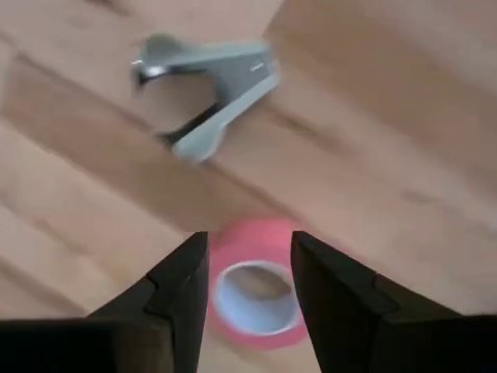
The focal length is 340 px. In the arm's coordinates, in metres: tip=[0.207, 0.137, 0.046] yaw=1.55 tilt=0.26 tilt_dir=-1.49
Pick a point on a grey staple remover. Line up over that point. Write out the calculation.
Grey staple remover: pixel (243, 77)
Where the gripper would land: (276, 179)
Offset right in the picture ≈ -0.017 m
Offset up in the picture ≈ 0.048 m
Picture right, in the arm's axes = (cos(yaw), sin(yaw)) = (cos(1.55), sin(1.55)) = (0.021, 1.000)
Picture up, in the arm's axes = (-sin(yaw), cos(yaw)) = (-1.000, 0.021)
Move = offset right × picture right + offset up × picture up = -0.017 × (0.021, 1.000) + 0.048 × (-1.000, 0.021) = (-0.048, -0.016) m
New position = tip + move = (0.207, 0.137) + (-0.048, -0.016) = (0.159, 0.121) m
Length of the move = √((-0.048)² + (-0.016)²) = 0.051 m
Lined up before moving (within 0.02 m)? 0.051 ≥ 0.02, so no
